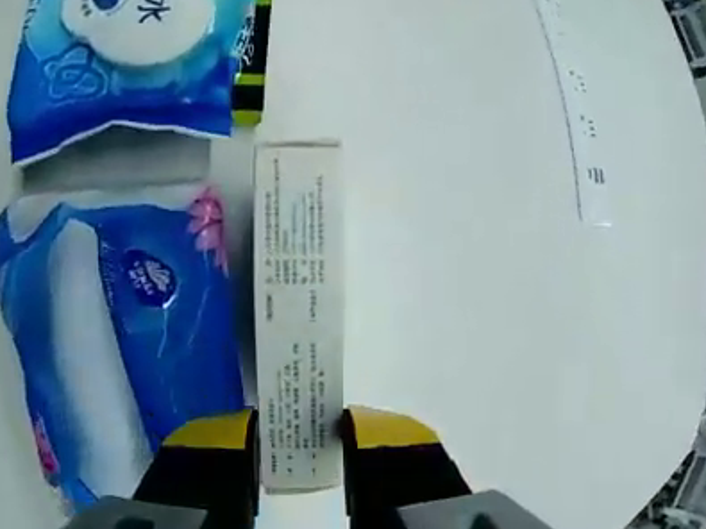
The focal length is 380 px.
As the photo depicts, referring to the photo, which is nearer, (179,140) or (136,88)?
(136,88)

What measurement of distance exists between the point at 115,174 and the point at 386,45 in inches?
6.48

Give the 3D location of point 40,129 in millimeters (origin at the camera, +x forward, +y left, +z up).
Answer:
(103, 121, 53)

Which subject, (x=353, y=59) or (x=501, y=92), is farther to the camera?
(x=501, y=92)

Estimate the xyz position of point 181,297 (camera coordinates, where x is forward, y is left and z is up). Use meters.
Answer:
(0.109, 0.053, -0.011)

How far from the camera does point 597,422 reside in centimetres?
27.6

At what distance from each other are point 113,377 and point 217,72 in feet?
0.388

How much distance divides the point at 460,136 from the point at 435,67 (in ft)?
0.153

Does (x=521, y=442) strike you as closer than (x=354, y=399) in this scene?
No

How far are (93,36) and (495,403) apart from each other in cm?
29.5

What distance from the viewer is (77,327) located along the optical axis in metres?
0.090

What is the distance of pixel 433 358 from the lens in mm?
203

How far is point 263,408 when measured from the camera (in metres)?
0.111

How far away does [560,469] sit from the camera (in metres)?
0.258

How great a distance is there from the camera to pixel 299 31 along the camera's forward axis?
0.574ft

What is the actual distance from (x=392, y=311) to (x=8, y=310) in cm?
17.0

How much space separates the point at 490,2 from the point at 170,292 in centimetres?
29.8

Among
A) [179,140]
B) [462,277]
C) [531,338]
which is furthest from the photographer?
[531,338]

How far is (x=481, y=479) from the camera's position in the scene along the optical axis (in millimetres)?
222

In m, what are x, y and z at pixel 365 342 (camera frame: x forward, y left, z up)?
(0.188, -0.007, -0.039)

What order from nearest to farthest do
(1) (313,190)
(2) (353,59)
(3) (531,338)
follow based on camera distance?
(1) (313,190) → (2) (353,59) → (3) (531,338)

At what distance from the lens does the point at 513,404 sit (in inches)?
9.00

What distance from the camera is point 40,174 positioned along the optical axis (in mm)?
128
